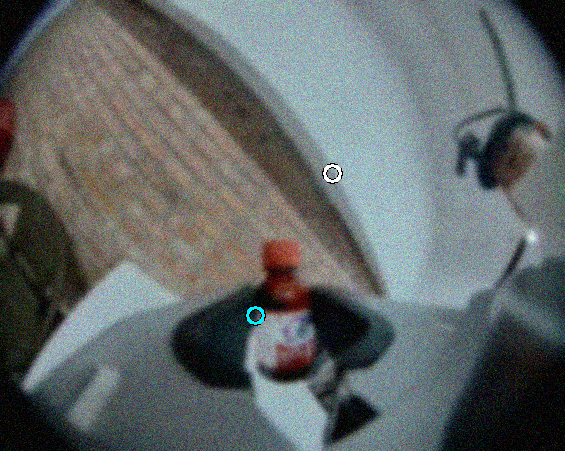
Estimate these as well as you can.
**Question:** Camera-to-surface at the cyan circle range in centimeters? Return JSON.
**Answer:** {"answer_cm": 9.5}

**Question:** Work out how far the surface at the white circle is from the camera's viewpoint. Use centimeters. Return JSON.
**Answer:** {"answer_cm": 43.6}

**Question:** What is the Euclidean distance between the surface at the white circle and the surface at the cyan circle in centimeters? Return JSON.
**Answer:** {"answer_cm": 45.7}

